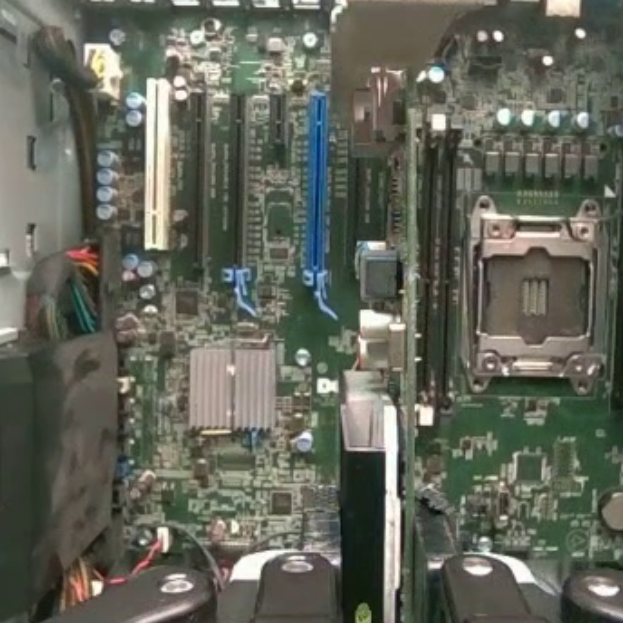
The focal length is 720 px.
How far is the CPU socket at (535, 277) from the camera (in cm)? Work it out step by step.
True span ~ 8.4 cm
Endpoints: (532, 378), (537, 216)
Span in the image = sqrt((537 - 532)**2 + (378 - 216)**2) = 162 px
Depth = focal length * true span / span in the image = 720 * 8.4 / 162 = 37.3 cm
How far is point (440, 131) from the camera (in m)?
0.354
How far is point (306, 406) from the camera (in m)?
0.378
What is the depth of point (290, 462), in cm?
38.1
